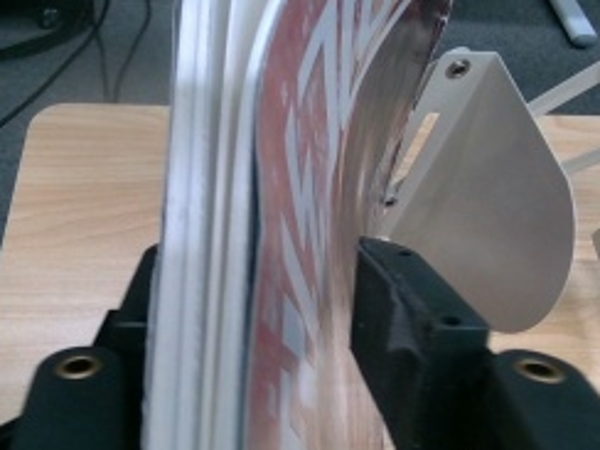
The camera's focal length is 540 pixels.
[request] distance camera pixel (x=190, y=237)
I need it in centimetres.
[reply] 6.6 centimetres.
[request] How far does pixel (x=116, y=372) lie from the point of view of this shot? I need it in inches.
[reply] 2.7 inches.
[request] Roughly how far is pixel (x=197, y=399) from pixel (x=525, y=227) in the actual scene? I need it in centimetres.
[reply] 18.5 centimetres.
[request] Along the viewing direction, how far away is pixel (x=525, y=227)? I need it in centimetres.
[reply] 21.8 centimetres.
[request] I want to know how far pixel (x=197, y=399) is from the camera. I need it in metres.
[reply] 0.062 metres.
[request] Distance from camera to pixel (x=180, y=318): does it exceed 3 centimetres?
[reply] Yes.
